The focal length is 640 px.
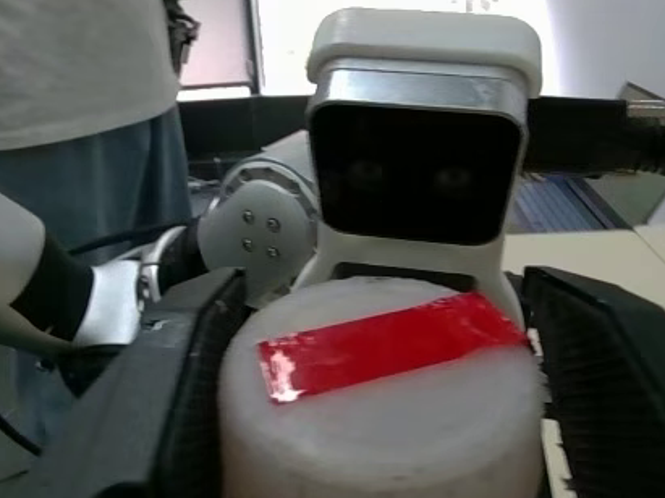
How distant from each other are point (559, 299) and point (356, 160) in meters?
0.05

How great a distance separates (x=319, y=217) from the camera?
0.14 m

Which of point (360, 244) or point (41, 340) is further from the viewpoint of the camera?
point (41, 340)

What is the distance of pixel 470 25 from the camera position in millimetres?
113

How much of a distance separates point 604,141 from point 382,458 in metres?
0.09

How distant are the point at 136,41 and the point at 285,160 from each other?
738 mm

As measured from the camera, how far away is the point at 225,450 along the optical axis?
0.251 feet

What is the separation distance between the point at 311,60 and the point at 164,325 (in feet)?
0.20

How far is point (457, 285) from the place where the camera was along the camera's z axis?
0.14 m

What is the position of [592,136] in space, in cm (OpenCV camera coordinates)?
(5.2, -2.2, 12.6)

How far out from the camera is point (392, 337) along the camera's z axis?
0.272 ft

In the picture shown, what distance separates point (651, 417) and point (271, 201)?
197 mm

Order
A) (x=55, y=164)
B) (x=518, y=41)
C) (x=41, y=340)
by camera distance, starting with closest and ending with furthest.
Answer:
(x=518, y=41) → (x=41, y=340) → (x=55, y=164)

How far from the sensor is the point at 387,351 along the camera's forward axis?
0.08m

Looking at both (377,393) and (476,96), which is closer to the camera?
(377,393)

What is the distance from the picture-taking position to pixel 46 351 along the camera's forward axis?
29.3cm

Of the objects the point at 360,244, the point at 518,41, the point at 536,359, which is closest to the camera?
the point at 536,359

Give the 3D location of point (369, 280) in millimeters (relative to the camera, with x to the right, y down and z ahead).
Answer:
(6, 5, 99)

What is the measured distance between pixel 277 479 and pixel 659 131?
99 millimetres

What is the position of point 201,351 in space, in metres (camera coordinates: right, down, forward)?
(-0.016, 0.012, 0.077)

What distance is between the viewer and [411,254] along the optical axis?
14.3 centimetres

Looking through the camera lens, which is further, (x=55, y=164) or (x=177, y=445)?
(x=55, y=164)

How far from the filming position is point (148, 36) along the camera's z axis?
2.968 ft
